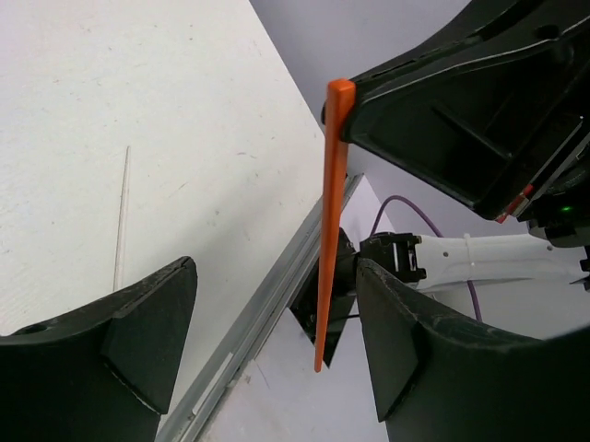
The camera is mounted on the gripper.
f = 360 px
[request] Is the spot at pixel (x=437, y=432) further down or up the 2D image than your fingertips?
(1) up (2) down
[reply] 2
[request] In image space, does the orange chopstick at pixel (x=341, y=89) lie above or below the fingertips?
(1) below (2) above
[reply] 2
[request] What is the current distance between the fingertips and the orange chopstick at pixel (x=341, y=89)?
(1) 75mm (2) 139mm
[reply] 1
